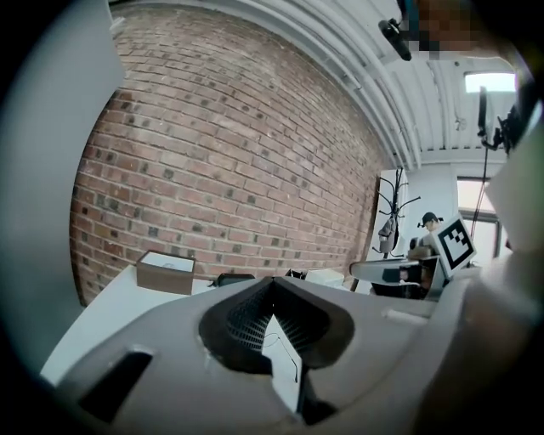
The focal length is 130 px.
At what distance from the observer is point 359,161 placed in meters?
1.034

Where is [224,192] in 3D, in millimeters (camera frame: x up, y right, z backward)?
(94, -201, -522)

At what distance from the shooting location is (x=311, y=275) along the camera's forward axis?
74.3cm

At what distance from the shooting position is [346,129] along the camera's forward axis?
0.906 m

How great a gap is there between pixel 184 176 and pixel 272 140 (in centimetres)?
44.4

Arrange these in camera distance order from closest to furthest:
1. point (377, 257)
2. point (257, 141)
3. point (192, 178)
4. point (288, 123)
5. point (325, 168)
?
point (192, 178), point (257, 141), point (288, 123), point (325, 168), point (377, 257)

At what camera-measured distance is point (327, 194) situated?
0.829 meters

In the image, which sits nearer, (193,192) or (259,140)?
(193,192)

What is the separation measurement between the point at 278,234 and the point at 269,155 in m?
0.406

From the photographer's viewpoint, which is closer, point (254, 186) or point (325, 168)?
point (254, 186)

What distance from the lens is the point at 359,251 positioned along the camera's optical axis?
1.187m

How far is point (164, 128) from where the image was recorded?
368mm

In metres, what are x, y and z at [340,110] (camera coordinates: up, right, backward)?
(0.915, 0.595, -0.858)

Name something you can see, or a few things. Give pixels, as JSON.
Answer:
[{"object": "glasses", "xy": [295, 365]}]

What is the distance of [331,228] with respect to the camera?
34.95 inches

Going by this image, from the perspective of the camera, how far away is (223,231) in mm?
534

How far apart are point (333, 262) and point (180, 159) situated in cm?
118.4

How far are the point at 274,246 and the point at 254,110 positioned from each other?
0.706m
